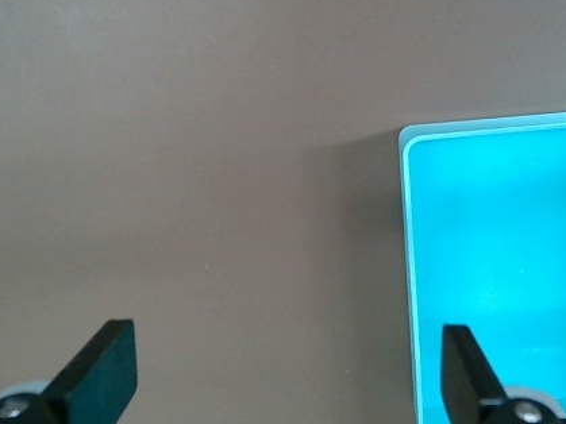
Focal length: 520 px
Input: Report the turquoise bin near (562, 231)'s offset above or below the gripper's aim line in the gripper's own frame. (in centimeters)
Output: 6.4 centimeters down.
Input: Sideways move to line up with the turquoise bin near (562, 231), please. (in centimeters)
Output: 24.3 centimeters right.
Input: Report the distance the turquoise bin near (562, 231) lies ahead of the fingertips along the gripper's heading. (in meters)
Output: About 0.336 meters.
